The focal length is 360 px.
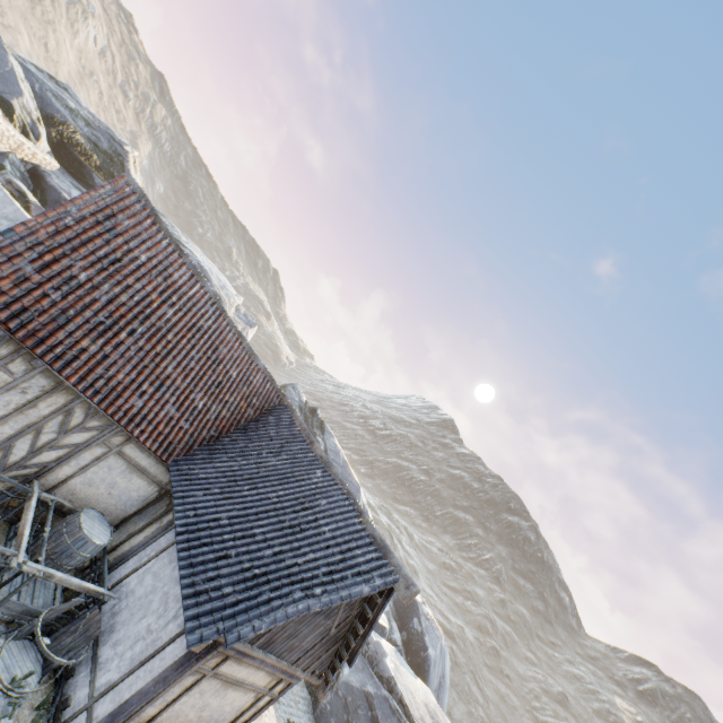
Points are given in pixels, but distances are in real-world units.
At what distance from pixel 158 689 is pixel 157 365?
20.0 feet

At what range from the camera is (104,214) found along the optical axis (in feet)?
25.6

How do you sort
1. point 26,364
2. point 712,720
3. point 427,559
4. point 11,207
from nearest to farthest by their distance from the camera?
point 26,364 → point 11,207 → point 427,559 → point 712,720

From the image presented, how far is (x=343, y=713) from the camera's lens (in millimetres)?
14273

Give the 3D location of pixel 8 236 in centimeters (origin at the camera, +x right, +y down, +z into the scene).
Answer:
(-610, -216, 624)

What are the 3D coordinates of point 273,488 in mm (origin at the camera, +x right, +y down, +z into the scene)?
(-2112, 3065, 8719)

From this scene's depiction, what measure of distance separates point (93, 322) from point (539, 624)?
316ft

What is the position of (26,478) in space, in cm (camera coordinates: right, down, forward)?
(-683, 239, 738)

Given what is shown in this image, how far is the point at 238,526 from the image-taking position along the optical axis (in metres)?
7.43

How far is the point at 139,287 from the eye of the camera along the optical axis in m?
8.40

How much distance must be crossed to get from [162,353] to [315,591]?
20.6ft

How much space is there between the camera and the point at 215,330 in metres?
10.4

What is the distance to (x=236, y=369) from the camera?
1097 cm

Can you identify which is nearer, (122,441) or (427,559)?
(122,441)

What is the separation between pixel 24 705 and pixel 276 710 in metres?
9.14

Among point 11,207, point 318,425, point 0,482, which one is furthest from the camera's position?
point 318,425

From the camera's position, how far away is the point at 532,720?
45719 millimetres

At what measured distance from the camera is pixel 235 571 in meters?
6.54

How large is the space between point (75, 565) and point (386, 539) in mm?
45800

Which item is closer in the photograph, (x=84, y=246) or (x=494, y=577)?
(x=84, y=246)

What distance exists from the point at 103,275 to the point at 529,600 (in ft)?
322

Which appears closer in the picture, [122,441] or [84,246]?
[84,246]

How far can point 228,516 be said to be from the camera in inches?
300
